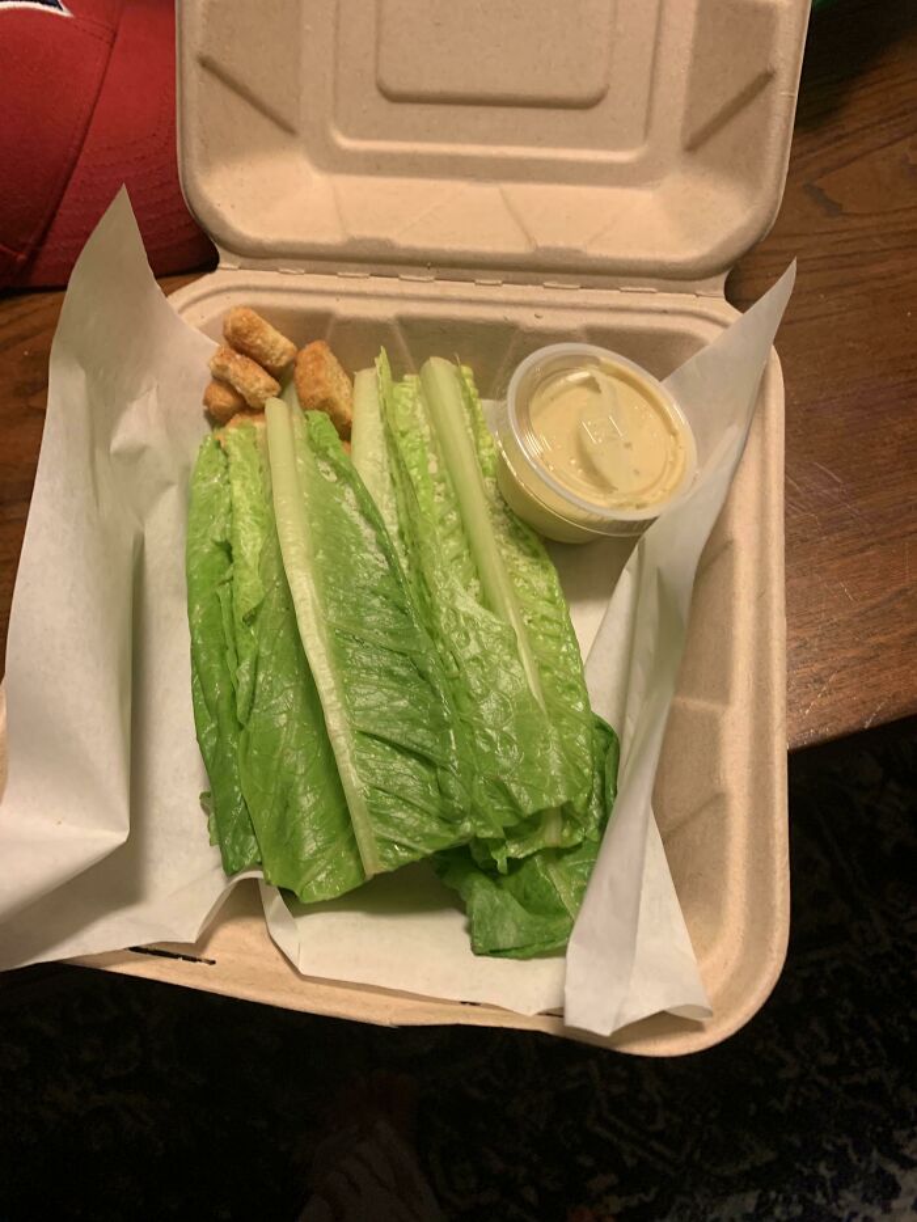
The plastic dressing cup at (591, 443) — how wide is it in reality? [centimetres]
7 cm

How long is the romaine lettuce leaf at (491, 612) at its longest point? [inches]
Looks like 7 in.

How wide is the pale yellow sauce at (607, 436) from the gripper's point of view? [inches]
2 in or so.

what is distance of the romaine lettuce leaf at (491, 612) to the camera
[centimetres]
Estimated at 32 cm.

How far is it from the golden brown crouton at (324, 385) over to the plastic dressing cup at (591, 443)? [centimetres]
10 cm

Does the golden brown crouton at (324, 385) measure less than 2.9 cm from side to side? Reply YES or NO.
YES.

